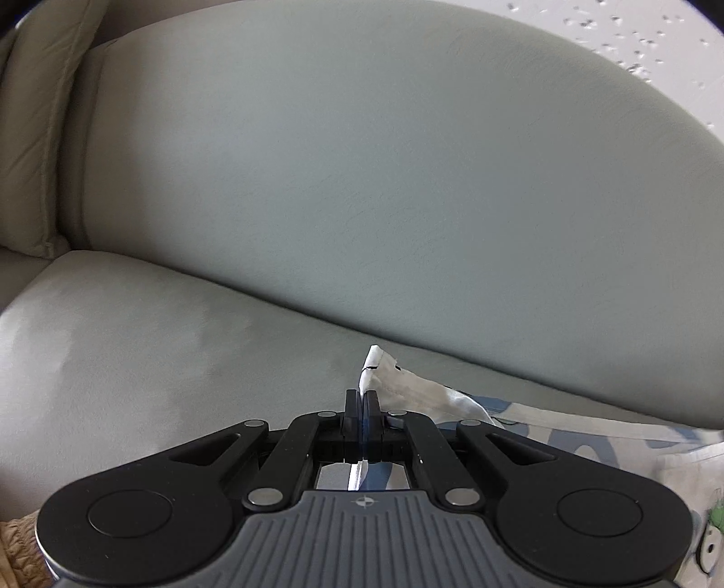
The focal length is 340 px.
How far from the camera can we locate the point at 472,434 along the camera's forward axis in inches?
3.34

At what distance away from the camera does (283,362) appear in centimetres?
21.9

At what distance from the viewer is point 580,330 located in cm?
22.2

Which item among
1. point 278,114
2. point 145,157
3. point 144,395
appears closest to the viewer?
point 144,395

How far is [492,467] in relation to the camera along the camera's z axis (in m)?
0.068

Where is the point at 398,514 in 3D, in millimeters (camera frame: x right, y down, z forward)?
(6, 36, 54)

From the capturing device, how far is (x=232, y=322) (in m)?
0.237

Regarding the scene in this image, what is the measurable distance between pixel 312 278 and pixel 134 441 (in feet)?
0.586

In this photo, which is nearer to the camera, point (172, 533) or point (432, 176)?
point (172, 533)

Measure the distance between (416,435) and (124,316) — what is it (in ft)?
0.840

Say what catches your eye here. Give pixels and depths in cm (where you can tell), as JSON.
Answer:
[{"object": "garment", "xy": [566, 434]}, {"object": "sofa backrest", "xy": [362, 181], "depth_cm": 22.6}, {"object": "side cushion", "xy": [32, 136]}]

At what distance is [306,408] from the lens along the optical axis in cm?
19.8

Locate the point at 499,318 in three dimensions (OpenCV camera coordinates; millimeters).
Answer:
(98, 0, 236)

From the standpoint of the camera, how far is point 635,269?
0.636ft

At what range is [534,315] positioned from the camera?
0.229 metres

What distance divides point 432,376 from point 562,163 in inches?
6.99

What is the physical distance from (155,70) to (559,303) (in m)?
0.437
